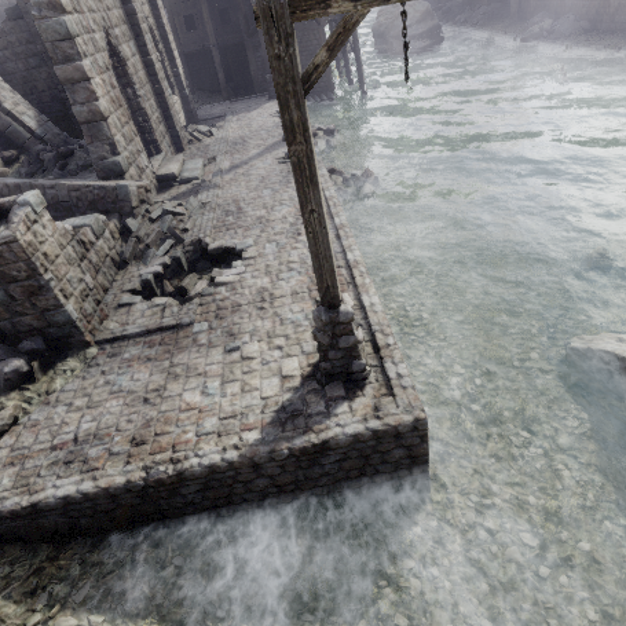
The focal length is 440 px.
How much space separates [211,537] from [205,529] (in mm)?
170

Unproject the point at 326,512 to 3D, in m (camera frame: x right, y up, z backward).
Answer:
(0.22, -3.12, -6.62)

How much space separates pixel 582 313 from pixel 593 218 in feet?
17.6

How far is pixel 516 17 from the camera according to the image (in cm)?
4108

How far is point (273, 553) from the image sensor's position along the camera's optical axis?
20.2 ft

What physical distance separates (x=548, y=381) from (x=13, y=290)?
10.1m

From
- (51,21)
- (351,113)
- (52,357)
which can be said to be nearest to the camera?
(52,357)

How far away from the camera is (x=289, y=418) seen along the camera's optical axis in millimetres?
6393

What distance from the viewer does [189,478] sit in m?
5.94

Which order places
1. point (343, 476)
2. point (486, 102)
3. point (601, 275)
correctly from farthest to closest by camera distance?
point (486, 102)
point (601, 275)
point (343, 476)

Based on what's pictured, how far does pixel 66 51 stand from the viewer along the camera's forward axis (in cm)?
1251

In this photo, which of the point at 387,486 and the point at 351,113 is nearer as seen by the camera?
the point at 387,486

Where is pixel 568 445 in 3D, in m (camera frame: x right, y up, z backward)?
(4.39, -2.28, -7.18)

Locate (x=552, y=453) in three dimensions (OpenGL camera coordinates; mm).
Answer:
(4057, -2386, -7085)

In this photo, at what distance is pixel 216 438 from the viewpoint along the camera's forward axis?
6361mm

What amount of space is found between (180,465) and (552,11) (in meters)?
45.7

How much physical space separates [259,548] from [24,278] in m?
6.05

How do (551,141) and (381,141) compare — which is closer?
(551,141)

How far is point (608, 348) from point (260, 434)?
654cm

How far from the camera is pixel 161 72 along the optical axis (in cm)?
1974

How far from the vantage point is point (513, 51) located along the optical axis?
35.0 metres

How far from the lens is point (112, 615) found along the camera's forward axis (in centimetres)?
558
